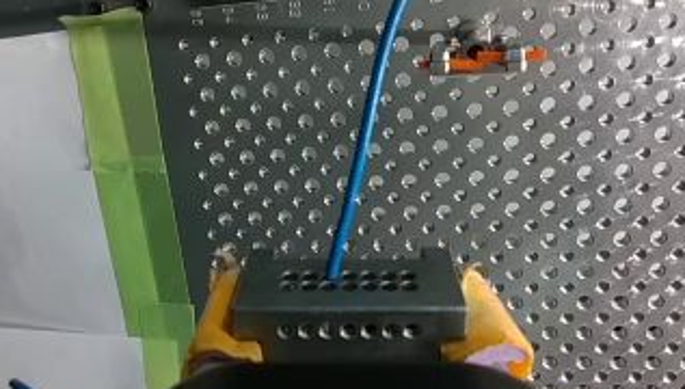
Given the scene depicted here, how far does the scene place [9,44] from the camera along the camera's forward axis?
41.2 cm

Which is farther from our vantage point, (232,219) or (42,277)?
(42,277)

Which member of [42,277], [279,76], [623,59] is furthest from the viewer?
[42,277]

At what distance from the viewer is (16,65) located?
0.415 metres

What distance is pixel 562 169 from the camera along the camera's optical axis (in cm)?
37.5

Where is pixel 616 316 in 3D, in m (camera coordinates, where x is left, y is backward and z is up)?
(-0.165, -0.394, -0.074)

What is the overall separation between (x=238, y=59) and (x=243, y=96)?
0.072 ft

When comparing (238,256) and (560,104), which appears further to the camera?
(238,256)

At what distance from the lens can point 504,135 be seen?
375mm

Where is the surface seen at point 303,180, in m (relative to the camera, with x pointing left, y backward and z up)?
(0.024, -0.403, 0.009)

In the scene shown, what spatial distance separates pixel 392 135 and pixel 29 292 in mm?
282

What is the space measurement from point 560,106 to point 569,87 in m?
0.012

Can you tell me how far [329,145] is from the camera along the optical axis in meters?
0.394

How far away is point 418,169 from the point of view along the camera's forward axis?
15.30 inches

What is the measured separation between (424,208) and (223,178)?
128mm

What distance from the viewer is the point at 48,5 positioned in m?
0.405

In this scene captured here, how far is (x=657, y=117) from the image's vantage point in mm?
360

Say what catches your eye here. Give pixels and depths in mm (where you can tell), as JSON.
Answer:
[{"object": "orange clip", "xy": [480, 57], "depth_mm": 213}, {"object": "grey connector block", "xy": [348, 288]}, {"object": "blue cable", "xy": [370, 113]}]
